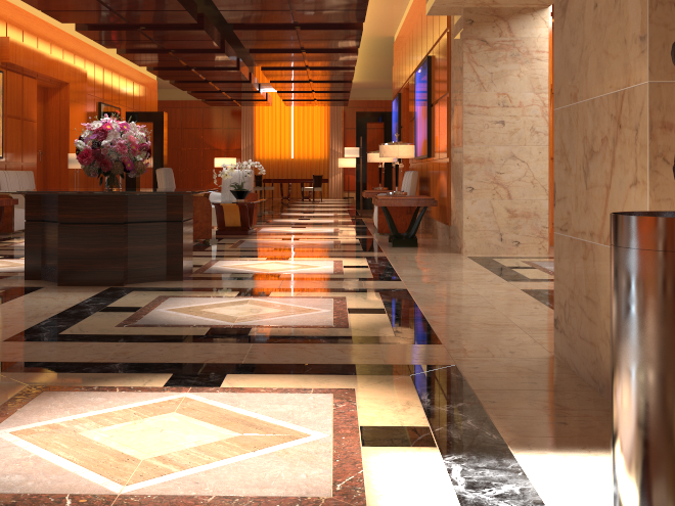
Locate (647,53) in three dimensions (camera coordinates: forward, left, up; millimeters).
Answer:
(3080, -1061, 681)

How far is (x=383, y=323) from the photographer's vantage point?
540cm

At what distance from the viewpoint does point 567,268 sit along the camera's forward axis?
422 cm

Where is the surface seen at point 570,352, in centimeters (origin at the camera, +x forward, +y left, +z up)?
(420, -105, -44)

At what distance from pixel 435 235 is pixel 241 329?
7.98 m

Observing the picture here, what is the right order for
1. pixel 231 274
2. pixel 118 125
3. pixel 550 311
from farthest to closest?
pixel 231 274
pixel 118 125
pixel 550 311

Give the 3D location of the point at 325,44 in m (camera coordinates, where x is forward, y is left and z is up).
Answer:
(16.40, 0.21, 3.83)

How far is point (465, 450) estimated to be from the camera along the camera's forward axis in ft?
9.72

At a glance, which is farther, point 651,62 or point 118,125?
point 118,125

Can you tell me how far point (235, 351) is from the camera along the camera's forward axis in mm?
4541

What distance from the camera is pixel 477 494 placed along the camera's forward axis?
256cm

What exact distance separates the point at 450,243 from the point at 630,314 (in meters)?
9.17

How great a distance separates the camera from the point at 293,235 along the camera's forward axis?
515 inches

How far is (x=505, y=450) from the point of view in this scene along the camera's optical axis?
117 inches

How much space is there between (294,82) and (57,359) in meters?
19.7

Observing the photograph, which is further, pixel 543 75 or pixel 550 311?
pixel 543 75

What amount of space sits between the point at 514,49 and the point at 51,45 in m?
10.7

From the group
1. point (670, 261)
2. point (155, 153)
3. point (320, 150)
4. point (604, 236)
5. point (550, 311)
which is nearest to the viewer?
point (670, 261)

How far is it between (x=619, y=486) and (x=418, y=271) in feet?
20.4

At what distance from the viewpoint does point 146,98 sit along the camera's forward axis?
2626 centimetres

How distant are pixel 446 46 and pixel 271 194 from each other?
2379 cm

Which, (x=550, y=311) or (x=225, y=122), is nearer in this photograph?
(x=550, y=311)

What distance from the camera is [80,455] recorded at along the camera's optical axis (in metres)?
2.86
